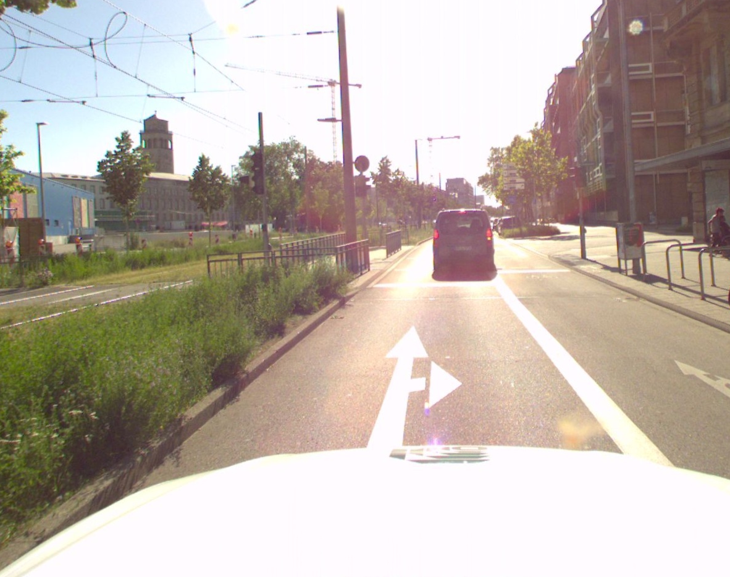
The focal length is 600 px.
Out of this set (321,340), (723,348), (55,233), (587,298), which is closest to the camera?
(723,348)

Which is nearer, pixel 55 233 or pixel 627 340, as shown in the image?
pixel 627 340

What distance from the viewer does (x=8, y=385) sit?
4360 mm

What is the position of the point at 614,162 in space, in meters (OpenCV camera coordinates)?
(22.11, -10.85, 49.64)

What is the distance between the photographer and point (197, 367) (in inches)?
191

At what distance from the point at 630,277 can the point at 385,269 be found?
305 inches

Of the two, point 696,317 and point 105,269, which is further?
point 105,269

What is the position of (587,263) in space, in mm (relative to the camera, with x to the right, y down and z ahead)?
(6855, -742, 17700)

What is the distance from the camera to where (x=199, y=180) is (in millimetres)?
37919

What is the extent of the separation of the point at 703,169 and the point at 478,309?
1374 centimetres

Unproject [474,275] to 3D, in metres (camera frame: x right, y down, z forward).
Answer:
(2.95, -0.34, 15.64)

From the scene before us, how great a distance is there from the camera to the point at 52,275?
790 inches

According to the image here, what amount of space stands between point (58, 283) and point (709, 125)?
23.7 m

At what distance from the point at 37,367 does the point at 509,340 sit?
16.4 ft

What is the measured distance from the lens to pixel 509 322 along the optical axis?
8.77 meters

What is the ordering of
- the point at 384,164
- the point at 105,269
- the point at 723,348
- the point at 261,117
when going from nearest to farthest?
the point at 723,348 → the point at 261,117 → the point at 105,269 → the point at 384,164

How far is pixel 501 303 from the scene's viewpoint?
10835 millimetres

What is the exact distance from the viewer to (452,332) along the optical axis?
322 inches

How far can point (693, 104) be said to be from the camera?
2184 cm

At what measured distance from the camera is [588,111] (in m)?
56.5

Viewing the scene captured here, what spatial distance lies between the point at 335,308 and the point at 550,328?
3.84 meters

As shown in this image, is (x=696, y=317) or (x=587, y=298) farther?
(x=587, y=298)

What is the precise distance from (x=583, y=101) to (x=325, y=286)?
56.2 metres
